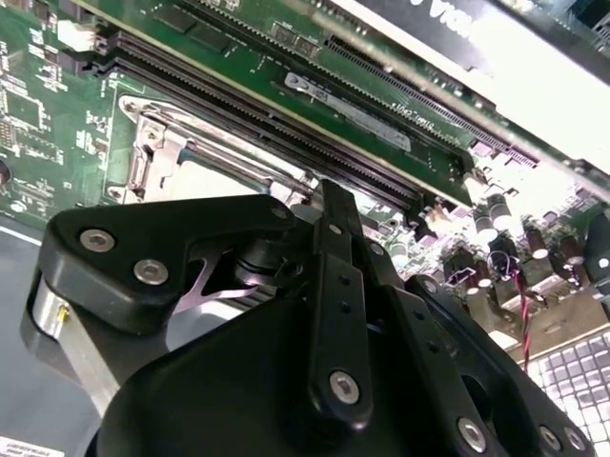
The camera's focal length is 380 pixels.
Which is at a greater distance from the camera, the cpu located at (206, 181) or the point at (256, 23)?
The cpu located at (206, 181).
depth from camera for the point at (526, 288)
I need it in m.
0.177 meters.
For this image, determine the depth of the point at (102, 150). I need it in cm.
17.6 centimeters.
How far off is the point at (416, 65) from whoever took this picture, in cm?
6.2 centimeters.
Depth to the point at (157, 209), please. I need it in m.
0.091 meters.
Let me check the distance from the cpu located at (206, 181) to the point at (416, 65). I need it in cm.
12.6 centimeters.
